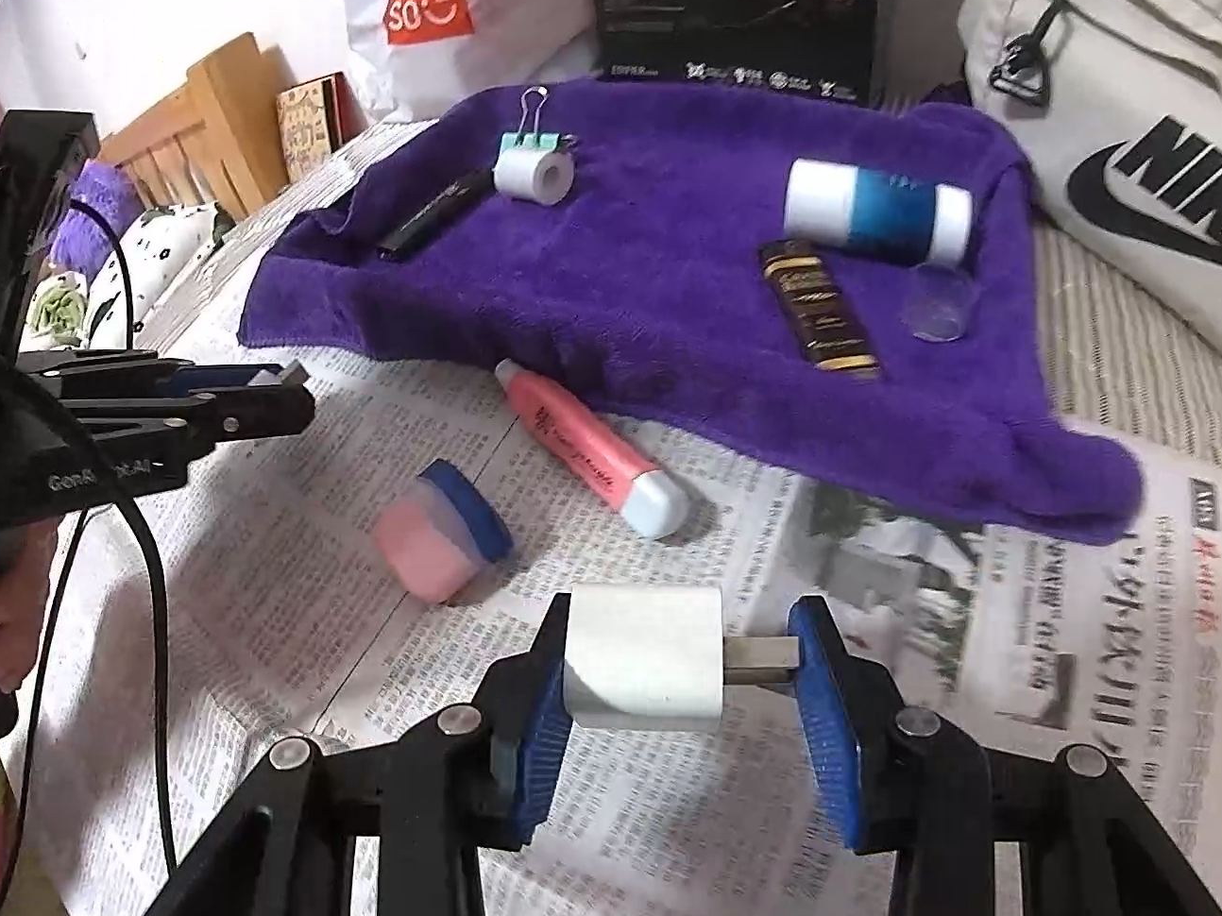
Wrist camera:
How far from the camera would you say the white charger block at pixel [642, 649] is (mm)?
approximately 98 mm
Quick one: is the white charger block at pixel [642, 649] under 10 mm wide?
no
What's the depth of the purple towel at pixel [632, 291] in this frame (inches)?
approximately 8.9 in
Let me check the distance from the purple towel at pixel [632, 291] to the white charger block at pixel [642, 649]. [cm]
approximately 16.3 cm
